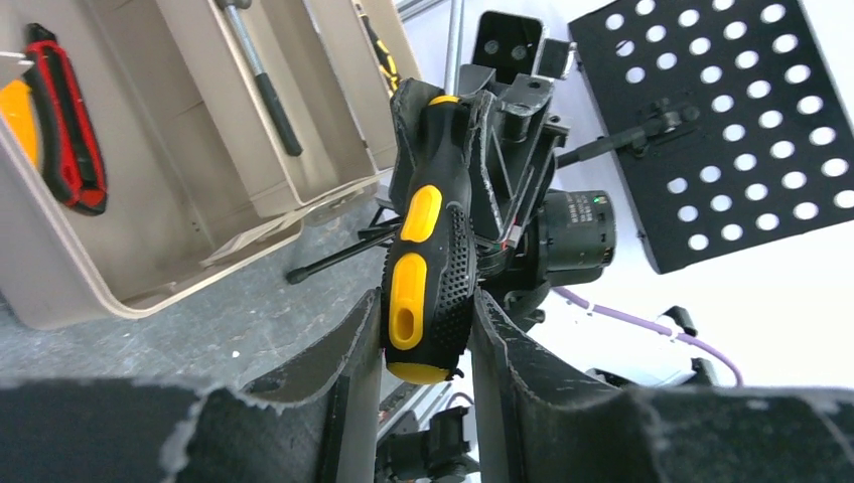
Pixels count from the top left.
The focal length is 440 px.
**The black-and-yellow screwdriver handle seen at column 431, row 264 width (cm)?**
2.6 centimeters

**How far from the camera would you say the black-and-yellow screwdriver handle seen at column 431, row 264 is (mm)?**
132 millimeters

